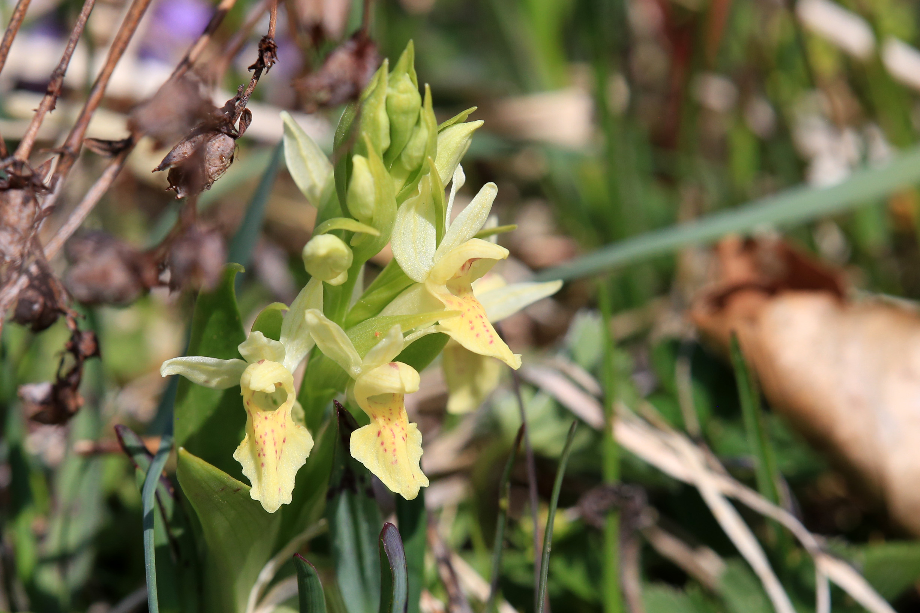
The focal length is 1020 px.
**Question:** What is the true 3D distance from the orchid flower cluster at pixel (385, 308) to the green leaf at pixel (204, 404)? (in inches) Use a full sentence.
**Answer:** The orchid flower cluster at pixel (385, 308) and the green leaf at pixel (204, 404) are 0.9in apart.

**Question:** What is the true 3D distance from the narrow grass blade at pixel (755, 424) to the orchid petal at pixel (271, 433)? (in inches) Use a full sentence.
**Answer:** The narrow grass blade at pixel (755, 424) and the orchid petal at pixel (271, 433) are 2.6in apart.

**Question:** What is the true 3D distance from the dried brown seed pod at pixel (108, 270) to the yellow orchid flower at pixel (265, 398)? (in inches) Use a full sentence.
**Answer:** The dried brown seed pod at pixel (108, 270) and the yellow orchid flower at pixel (265, 398) are 0.8in apart.

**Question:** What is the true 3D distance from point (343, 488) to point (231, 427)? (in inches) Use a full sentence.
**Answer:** Point (343, 488) and point (231, 427) are 0.6in apart.

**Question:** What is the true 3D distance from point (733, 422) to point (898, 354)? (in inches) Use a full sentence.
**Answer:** Point (733, 422) and point (898, 354) are 1.2in apart.

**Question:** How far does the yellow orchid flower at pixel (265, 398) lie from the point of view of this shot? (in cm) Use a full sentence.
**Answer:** Along the camera's viewing axis, the yellow orchid flower at pixel (265, 398) is 10.7cm out.

